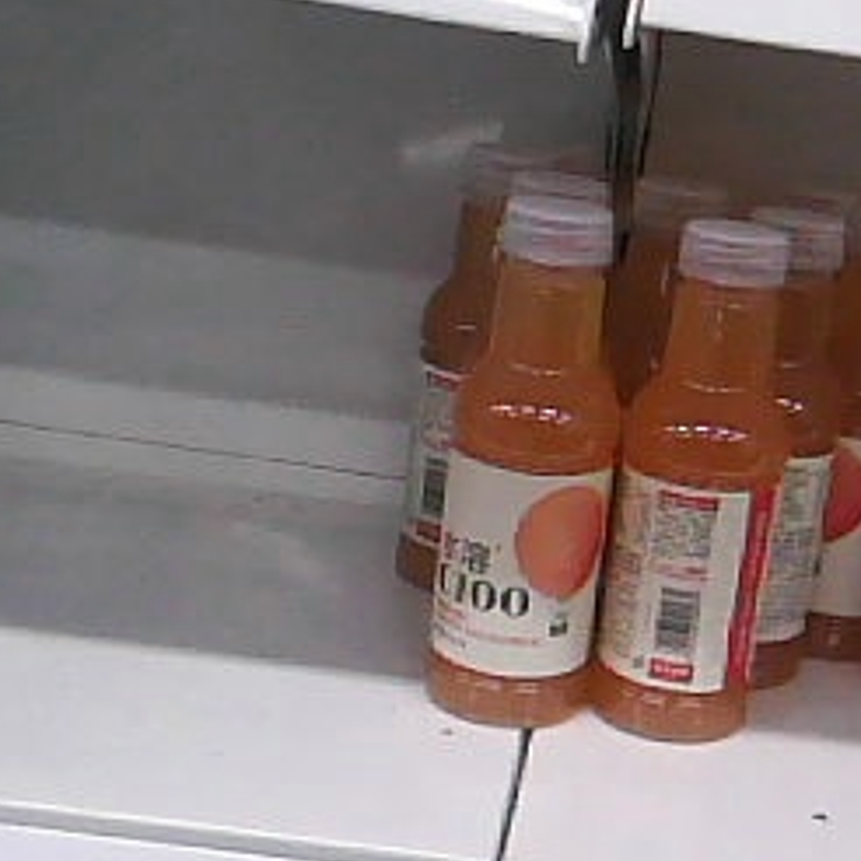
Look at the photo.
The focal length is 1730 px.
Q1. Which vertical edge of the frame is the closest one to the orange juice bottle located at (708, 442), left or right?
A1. right

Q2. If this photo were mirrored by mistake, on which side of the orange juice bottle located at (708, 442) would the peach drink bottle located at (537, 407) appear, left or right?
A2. right

